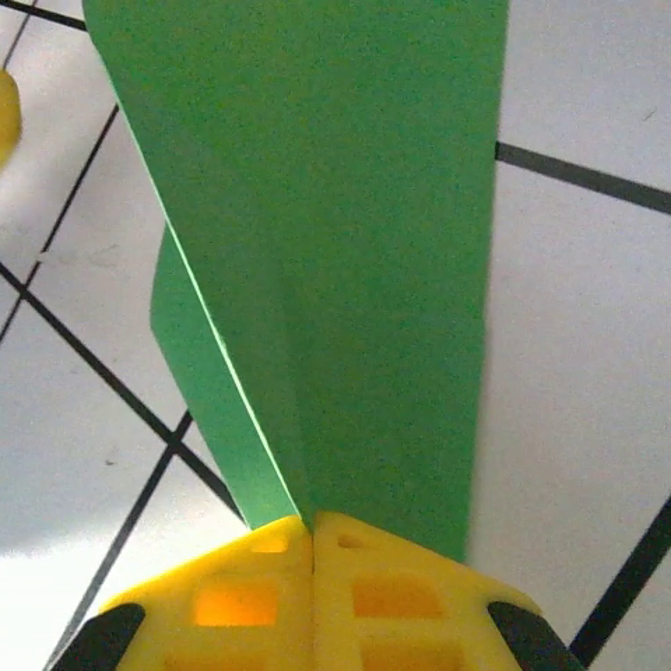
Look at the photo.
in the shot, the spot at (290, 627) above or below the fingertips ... Below.
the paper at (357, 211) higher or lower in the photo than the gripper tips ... Higher.
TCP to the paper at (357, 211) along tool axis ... 0.06 metres.
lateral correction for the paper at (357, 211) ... 0.01 metres right.
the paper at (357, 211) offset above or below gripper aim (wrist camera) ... 0.04 metres up.
